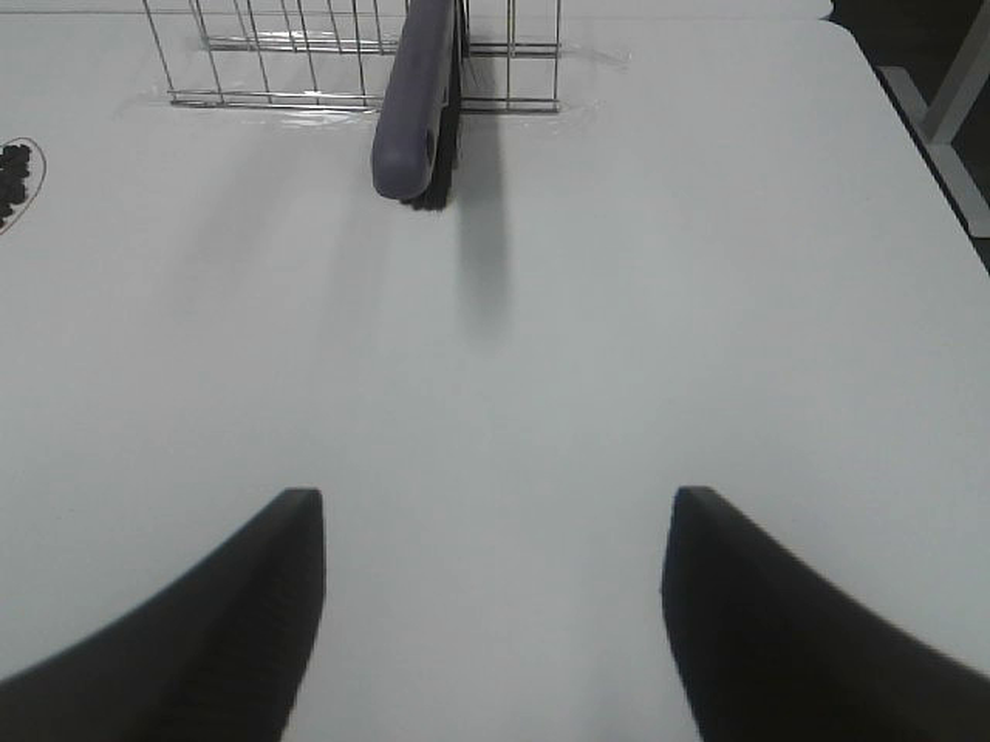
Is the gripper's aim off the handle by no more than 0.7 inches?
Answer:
No
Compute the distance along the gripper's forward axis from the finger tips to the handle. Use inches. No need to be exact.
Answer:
10 inches
